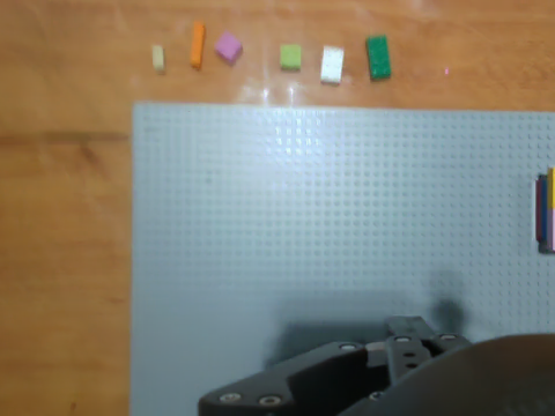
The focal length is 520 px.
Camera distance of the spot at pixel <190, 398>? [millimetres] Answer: 421
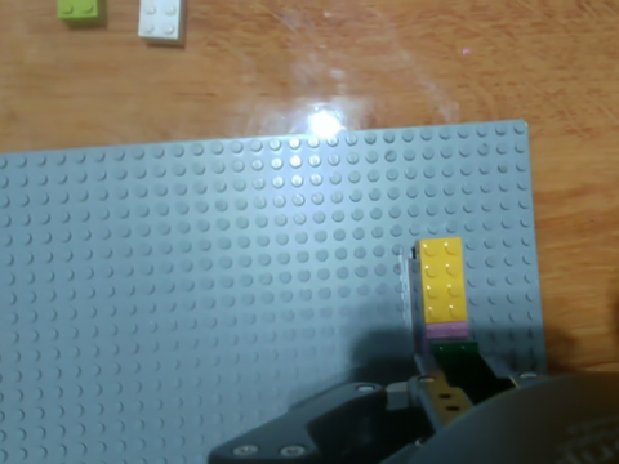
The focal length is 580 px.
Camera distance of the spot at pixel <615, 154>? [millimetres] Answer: 243
